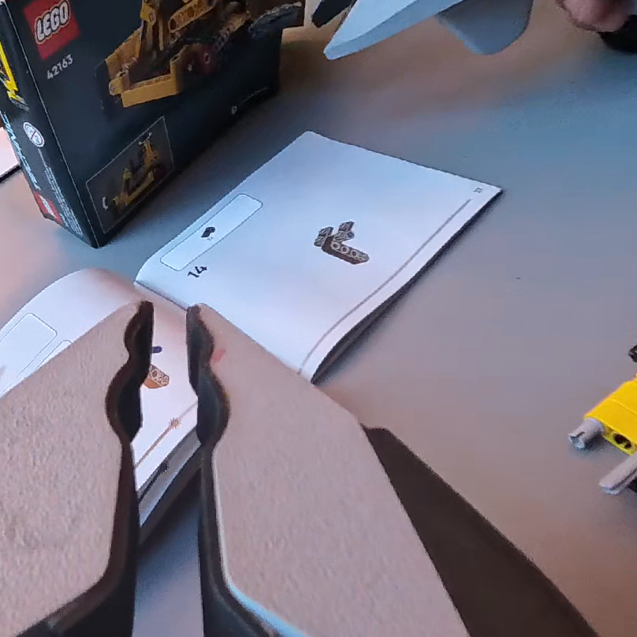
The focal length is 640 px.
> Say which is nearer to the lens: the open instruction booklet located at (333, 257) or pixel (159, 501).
pixel (159, 501)
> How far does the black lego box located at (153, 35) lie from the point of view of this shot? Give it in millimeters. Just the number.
270
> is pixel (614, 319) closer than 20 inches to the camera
yes
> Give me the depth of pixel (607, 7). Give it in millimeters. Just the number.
312
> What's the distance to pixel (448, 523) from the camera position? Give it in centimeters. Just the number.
8
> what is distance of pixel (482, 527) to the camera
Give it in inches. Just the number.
3
